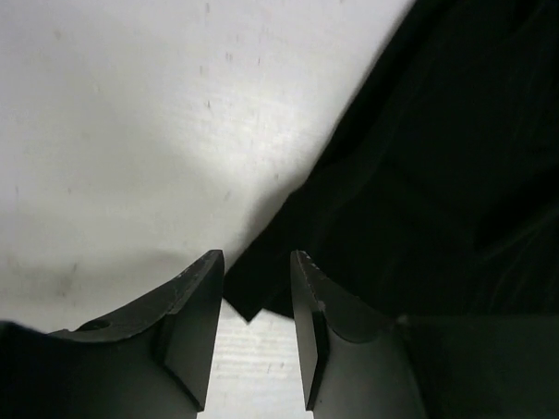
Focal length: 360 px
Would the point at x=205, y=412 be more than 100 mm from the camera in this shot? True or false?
true
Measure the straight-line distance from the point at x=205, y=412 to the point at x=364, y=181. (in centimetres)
About 15.3 cm apart.
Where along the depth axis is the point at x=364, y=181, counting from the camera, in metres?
The depth is 0.205 m.
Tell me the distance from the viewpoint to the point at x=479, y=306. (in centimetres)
It's roughly 26.9 cm from the lens.
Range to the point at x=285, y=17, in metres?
About 0.189 m.
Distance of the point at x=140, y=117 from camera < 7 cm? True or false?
false
